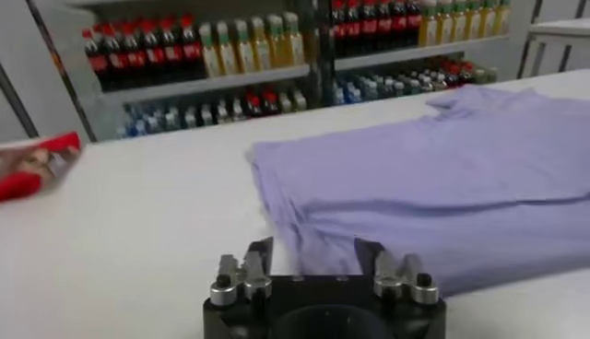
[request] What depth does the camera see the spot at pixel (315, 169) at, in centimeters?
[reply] 40.1 centimeters
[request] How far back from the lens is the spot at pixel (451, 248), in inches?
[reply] 10.6 inches
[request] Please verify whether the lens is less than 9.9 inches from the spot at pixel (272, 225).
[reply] no
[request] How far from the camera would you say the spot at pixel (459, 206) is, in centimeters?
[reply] 31.4 centimeters
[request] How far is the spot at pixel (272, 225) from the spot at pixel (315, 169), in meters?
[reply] 0.114 meters
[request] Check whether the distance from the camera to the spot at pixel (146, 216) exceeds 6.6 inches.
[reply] yes
